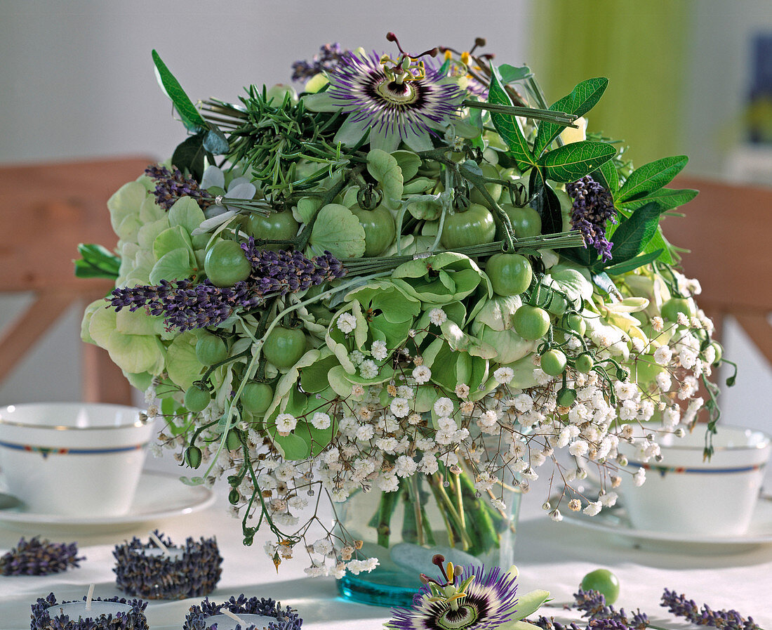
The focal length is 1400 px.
<question>What's the depth of the lavender candle ring @ (168, 569) in this frame?
A: 134.2 centimetres B: 70.8 centimetres</question>
<answer>B</answer>
<question>Quick one: depth of the floral arrangement @ (401, 298)?
A: 109.3 centimetres B: 34.7 centimetres C: 61.6 centimetres D: 194.0 centimetres</question>
<answer>C</answer>
<question>How much distance separates the camera from the surface at (387, 197)?
A: 275.7 centimetres B: 64.3 centimetres C: 31.1 centimetres D: 133.1 centimetres</question>
<answer>B</answer>
<question>Where along the depth axis is the green leaf @ (508, 123), counting from the camera?
A: 65.0 centimetres B: 93.0 centimetres</question>
<answer>A</answer>
<question>What is the depth value of the surface at (430, 399)?
A: 62.0 centimetres B: 29.9 centimetres</question>
<answer>A</answer>
<question>Estimate how far from the lens the lavender sprig @ (229, 299) is.
A: 27.8 centimetres B: 132.1 centimetres C: 288.0 centimetres D: 60.6 centimetres</question>
<answer>D</answer>
<question>So how far away from us is the surface at (383, 138) in this picture?
A: 95.5 centimetres B: 65.5 centimetres</question>
<answer>B</answer>
<question>Compute the norm of the vector from the surface at (150, 522) to the lavender candle ring @ (168, 569).
A: 5.9 centimetres B: 9.2 centimetres C: 14.2 centimetres D: 22.2 centimetres</question>
<answer>C</answer>
